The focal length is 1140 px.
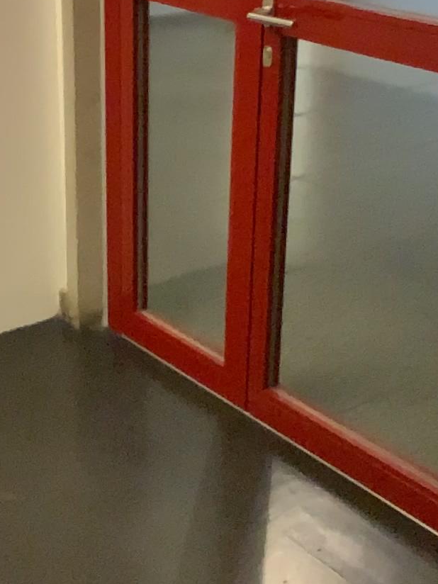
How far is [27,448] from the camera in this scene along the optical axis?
9.17ft

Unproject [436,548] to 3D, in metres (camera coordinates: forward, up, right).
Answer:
(2.48, -0.55, 0.46)

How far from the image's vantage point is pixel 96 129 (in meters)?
3.10

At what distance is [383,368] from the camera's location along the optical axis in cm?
321

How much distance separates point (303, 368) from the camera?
3.21 meters

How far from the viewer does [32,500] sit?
2.59 meters

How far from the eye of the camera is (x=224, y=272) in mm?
2928

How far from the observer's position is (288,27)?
250 cm

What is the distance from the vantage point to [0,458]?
2.75 metres

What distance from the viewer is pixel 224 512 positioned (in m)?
2.58

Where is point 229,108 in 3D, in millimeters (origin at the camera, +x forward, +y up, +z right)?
(2715, 442, 25)
